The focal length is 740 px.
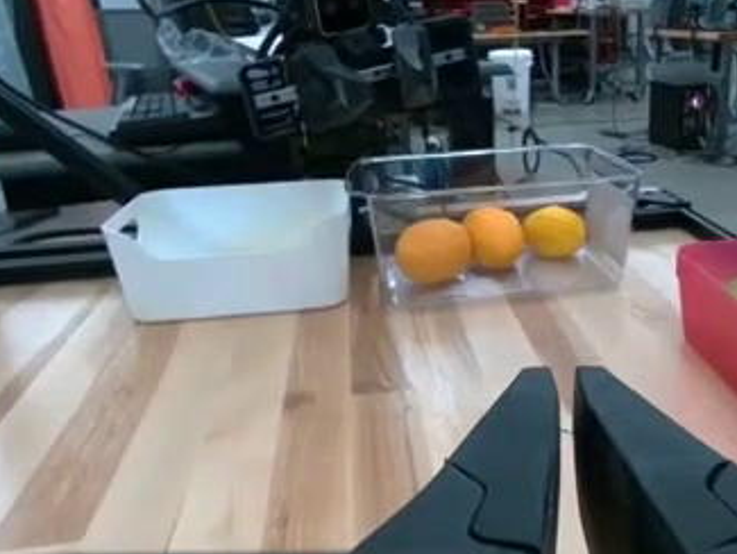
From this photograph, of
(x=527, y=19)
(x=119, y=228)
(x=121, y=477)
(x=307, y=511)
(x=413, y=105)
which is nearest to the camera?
(x=307, y=511)

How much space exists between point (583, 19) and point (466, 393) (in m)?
4.763

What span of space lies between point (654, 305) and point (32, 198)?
86.4cm

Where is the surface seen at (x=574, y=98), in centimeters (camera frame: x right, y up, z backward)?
(143.4, 123.5, -494.7)

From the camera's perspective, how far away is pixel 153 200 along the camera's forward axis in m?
0.756

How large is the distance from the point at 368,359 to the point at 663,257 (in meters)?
0.343

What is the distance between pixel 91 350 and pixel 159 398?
0.121m

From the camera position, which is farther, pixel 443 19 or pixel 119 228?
pixel 119 228

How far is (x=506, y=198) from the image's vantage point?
2.151 feet

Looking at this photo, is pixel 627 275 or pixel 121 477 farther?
pixel 627 275

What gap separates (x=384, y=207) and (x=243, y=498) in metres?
0.293

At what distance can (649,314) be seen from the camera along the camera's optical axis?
58.2 centimetres

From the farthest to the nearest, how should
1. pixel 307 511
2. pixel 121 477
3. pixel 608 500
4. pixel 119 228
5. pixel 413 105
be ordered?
pixel 119 228 > pixel 413 105 > pixel 121 477 > pixel 307 511 > pixel 608 500

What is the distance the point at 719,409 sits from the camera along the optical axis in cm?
42.6

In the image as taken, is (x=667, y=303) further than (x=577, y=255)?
No

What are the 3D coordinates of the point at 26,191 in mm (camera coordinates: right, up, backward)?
(-457, 116, -1092)

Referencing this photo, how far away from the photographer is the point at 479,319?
0.608 meters

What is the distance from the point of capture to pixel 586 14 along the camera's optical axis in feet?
15.313

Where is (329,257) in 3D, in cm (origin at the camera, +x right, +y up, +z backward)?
(-3.0, 1.6, -64.8)

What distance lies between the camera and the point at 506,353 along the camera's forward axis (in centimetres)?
54.6

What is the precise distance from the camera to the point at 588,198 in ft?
2.133

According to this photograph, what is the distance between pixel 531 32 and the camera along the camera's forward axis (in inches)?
184.84

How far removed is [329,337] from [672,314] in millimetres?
281
